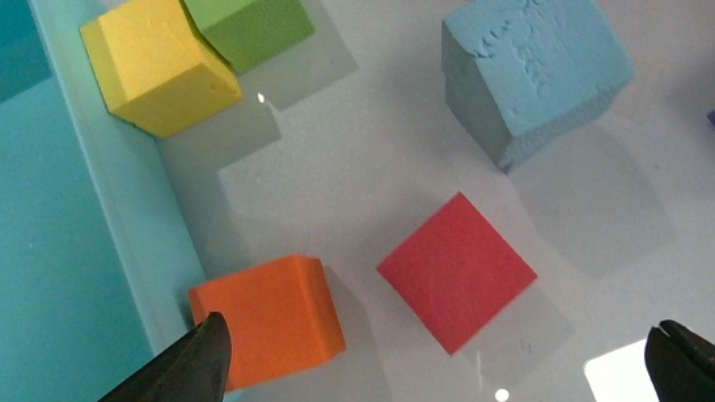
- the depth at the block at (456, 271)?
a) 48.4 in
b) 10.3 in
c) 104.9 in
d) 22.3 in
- b) 10.3 in
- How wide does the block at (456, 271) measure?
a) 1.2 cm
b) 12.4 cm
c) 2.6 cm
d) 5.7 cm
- d) 5.7 cm
